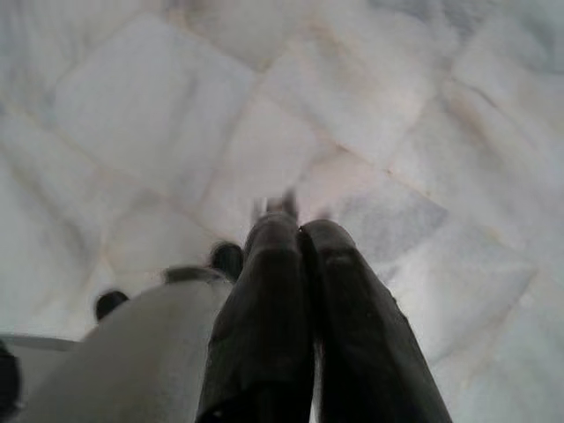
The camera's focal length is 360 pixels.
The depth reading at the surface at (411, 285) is 628mm.
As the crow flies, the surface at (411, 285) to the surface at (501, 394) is 245mm.
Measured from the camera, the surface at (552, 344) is 620mm away.
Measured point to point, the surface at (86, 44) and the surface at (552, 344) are 998mm apart.
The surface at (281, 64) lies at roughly 638mm from the camera.
